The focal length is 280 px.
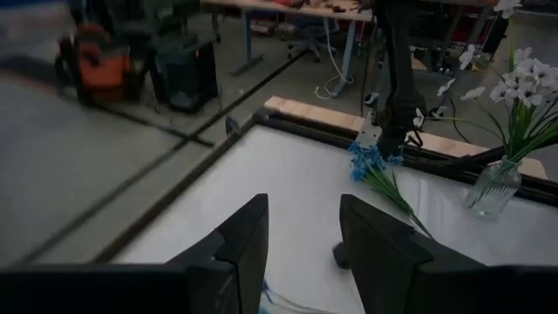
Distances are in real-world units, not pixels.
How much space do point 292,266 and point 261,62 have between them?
3.433 m

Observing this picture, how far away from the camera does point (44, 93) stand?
2762 mm

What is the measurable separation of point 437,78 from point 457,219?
2458mm

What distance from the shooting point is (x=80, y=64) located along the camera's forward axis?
240.8 centimetres

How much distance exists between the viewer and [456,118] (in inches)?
98.82

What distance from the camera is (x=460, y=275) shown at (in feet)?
0.152

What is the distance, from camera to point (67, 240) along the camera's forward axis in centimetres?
147.2

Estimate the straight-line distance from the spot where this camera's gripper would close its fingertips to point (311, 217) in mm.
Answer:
450

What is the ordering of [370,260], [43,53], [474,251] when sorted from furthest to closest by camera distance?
[43,53] → [474,251] → [370,260]

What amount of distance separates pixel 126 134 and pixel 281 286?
2.231 meters

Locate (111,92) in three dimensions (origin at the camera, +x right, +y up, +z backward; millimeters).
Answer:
(-1557, 619, -2570)

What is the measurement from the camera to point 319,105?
107.48 inches

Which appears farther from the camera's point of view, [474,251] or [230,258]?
[474,251]

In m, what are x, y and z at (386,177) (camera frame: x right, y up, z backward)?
(0.226, -0.038, -0.603)

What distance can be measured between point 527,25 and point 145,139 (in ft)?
18.068

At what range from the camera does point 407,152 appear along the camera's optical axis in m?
0.698

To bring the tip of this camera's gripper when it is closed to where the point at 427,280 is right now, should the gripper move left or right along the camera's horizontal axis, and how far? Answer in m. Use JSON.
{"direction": "right", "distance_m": 0.019}

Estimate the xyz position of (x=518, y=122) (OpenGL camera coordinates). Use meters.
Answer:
(0.384, 0.060, -0.452)

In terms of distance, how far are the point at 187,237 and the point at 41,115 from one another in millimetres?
2784

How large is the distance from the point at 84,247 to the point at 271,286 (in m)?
1.436

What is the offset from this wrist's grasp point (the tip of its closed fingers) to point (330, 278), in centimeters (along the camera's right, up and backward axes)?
(7.0, -17.1, -34.1)

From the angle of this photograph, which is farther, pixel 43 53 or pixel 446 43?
pixel 43 53

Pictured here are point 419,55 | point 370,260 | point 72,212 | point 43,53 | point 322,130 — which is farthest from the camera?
point 43,53

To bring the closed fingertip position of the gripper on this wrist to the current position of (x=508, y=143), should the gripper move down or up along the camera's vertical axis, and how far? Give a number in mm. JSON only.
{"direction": "up", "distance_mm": 47}

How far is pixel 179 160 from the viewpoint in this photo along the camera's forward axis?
79.31 inches

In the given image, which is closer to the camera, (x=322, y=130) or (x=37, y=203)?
(x=322, y=130)

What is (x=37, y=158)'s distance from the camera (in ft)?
6.565
